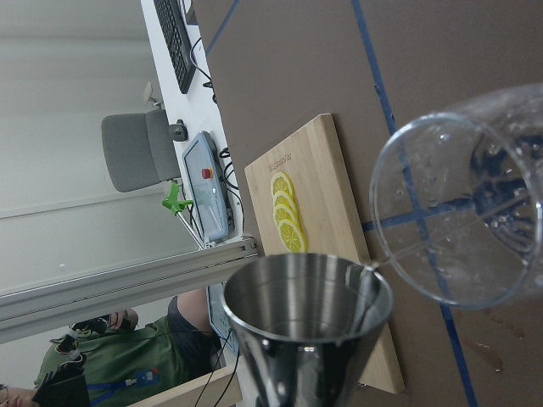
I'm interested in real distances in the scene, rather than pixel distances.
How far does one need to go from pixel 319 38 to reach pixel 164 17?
946mm

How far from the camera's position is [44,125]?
2430 millimetres

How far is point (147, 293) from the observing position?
0.61 m

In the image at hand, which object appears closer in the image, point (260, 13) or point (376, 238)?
point (376, 238)

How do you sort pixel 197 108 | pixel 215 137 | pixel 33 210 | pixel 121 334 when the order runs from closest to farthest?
pixel 215 137, pixel 197 108, pixel 121 334, pixel 33 210

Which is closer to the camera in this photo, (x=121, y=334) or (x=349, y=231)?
(x=349, y=231)

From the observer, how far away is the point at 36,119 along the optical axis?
241.7 cm

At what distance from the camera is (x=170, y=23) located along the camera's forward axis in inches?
47.03

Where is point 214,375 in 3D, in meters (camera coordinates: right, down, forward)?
(-0.187, 0.550, 1.279)

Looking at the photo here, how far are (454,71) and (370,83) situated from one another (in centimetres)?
9.8

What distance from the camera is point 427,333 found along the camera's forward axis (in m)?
0.40

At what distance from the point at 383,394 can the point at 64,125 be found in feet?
8.46

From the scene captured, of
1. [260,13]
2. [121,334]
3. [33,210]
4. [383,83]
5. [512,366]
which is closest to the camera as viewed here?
[512,366]

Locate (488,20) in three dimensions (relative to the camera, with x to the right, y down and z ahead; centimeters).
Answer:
(16.2, -13.9, 29.4)

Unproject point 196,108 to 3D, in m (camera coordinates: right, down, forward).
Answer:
(-0.223, -0.286, 1.167)

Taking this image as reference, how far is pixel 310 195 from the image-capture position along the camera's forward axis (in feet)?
1.68

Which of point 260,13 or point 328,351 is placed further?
point 260,13

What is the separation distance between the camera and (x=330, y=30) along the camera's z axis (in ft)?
1.47

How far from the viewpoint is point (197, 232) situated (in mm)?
1242

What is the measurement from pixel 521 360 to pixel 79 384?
112.8cm

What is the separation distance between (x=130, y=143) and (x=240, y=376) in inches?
59.07

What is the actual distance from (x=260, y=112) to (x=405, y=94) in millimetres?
293

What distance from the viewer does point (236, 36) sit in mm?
648
